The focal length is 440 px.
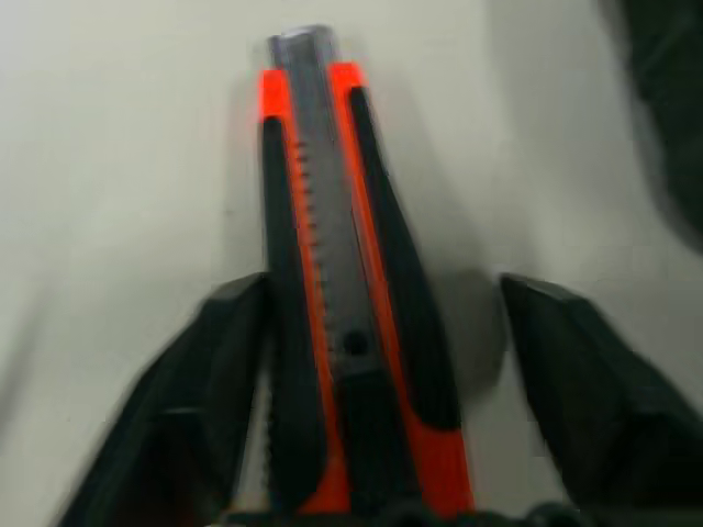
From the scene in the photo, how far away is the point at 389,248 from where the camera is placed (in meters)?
0.092

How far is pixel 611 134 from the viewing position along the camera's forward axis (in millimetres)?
113

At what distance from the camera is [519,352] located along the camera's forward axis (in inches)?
3.54

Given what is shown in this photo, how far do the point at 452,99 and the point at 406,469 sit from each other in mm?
94

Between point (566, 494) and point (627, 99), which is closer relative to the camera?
point (566, 494)

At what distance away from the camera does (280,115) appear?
0.109 m

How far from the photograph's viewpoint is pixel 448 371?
0.268 ft

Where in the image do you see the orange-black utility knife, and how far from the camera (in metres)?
(349, 295), 0.090 metres

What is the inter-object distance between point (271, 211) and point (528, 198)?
0.063 metres

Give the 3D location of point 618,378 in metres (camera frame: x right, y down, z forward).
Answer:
(0.039, 0.016, 0.063)

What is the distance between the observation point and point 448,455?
0.246ft

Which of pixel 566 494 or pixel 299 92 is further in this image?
pixel 299 92

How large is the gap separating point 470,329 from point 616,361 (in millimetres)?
36

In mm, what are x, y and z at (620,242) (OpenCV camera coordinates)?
(64, -6, 103)

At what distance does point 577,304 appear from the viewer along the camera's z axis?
0.076m

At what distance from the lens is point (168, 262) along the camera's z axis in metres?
0.107

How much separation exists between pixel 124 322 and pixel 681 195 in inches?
5.28

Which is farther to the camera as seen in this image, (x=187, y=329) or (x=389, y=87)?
(x=389, y=87)
